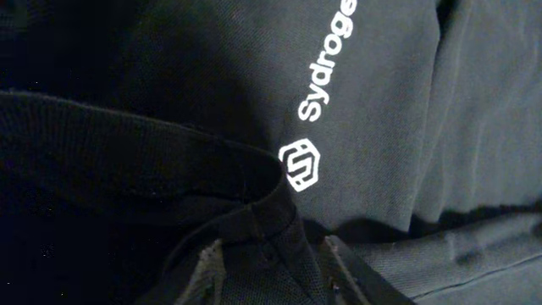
What's the forward offset of the logo seen at x=298, y=153 from the fingertips along the tool axis? A rough figure will do. -> 4cm.
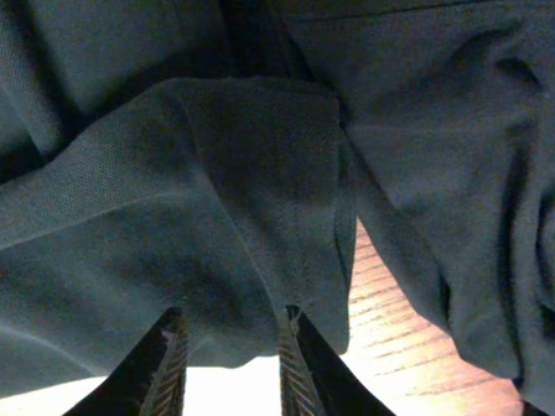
What's the forward offset of the black fabric seen at x=481, y=81 from the fingertips along the tool axis? A rough figure will do. -> 4cm.
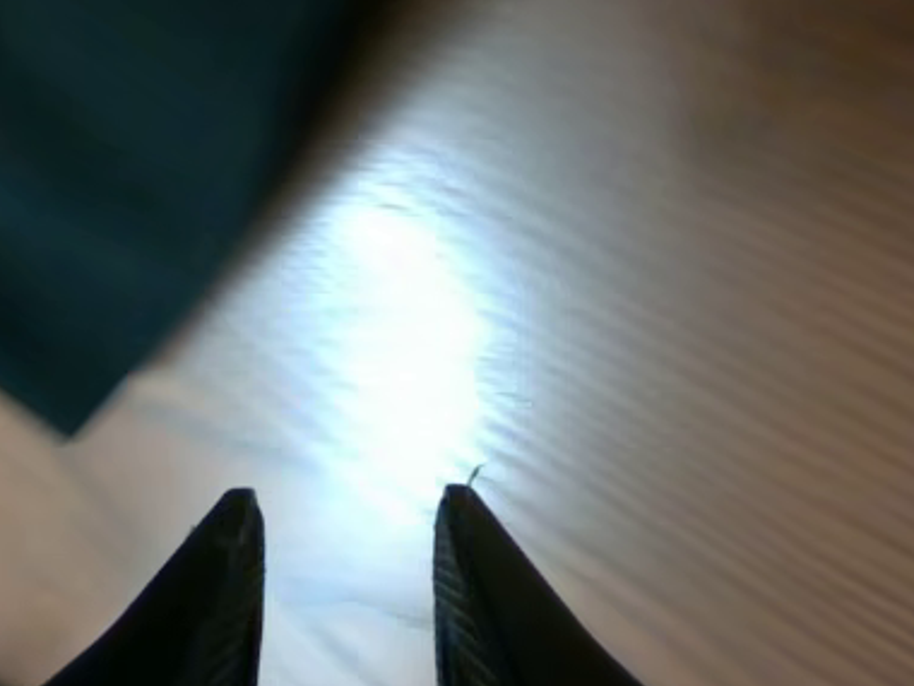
What's the forward offset of the black fabric seen at x=18, y=15 from the fingertips along the tool axis? A rough figure will do. -> 13cm.
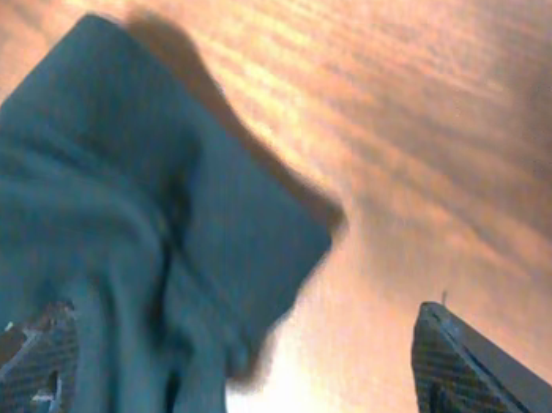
What's the forward offset of the black garment seen at x=104, y=208 from the fingertips along the tool axis? A rough figure will do. -> 15cm.
